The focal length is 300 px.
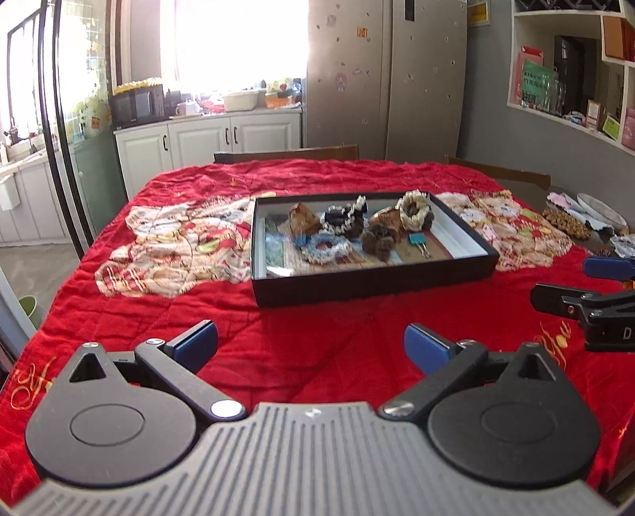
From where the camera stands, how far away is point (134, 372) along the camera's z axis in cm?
8.2

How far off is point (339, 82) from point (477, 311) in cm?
141.6

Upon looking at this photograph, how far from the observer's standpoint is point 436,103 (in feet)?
4.681

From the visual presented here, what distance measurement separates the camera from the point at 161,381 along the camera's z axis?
7.2cm

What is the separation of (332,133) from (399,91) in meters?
0.446

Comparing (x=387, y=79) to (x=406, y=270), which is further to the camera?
(x=387, y=79)

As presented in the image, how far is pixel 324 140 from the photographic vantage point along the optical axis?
5.009 ft

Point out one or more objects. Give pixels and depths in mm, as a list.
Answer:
- teal binder clip [417, 239]: 425 mm
- shallow black tray [373, 284]: 327 mm
- red quilt [330, 349]: 273 mm

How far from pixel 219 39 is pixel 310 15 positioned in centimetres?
109.1

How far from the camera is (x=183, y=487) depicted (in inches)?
1.34

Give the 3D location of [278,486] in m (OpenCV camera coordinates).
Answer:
(-0.006, 0.039, 0.038)

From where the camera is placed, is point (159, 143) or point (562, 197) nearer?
point (562, 197)

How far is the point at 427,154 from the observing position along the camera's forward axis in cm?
158.9

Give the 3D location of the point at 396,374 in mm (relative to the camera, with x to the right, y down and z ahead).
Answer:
(74, 110, 244)

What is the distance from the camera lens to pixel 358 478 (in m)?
0.040

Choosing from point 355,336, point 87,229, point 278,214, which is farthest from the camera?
point 87,229

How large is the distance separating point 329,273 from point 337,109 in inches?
54.10

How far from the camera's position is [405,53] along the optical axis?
1.271 m
